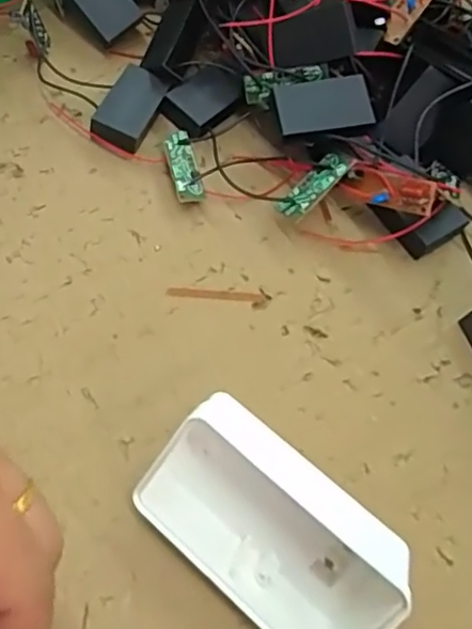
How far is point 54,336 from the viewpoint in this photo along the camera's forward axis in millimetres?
296

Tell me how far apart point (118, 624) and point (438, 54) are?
11.81 inches

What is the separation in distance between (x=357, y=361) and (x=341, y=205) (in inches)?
3.35

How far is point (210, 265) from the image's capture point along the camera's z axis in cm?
32.6

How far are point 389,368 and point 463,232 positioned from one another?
0.301 feet

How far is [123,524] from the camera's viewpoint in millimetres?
277

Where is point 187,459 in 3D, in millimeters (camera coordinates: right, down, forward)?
(-22, 55, 275)

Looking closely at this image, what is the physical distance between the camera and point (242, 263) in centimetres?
33.1

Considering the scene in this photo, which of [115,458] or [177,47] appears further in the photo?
[177,47]

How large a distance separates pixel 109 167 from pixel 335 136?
0.120 m

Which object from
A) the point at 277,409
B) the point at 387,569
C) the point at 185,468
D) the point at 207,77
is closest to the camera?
the point at 387,569

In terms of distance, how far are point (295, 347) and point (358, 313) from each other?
38 millimetres

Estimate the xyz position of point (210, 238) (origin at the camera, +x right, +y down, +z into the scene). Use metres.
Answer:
(-0.014, -0.041, 0.333)

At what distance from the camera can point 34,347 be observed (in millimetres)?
292

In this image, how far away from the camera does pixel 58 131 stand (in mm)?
335

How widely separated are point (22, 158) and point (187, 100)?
0.321ft

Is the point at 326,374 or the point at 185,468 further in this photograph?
the point at 326,374

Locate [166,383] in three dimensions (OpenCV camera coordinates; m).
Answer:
(-0.033, 0.029, 0.301)

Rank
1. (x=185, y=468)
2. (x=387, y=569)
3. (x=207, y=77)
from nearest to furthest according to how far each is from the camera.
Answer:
(x=387, y=569)
(x=185, y=468)
(x=207, y=77)

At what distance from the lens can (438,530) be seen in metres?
0.306

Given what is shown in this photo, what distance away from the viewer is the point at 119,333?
0.304 meters

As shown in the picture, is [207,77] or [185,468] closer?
[185,468]

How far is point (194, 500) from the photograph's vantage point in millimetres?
277
